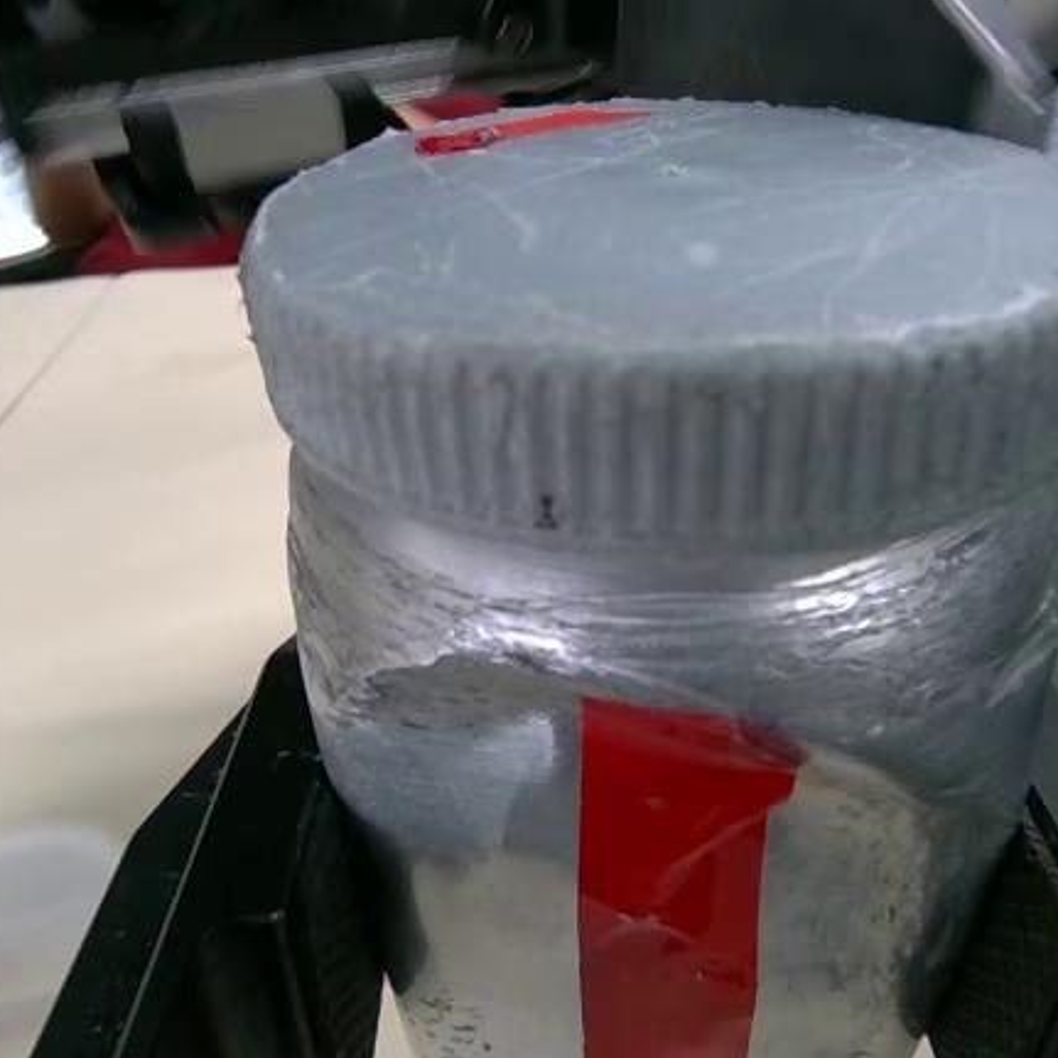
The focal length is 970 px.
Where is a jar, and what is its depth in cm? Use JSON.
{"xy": [693, 740], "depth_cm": 5.4}
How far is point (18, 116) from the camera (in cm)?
8.7
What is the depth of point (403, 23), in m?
0.092
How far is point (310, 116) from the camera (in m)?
0.092
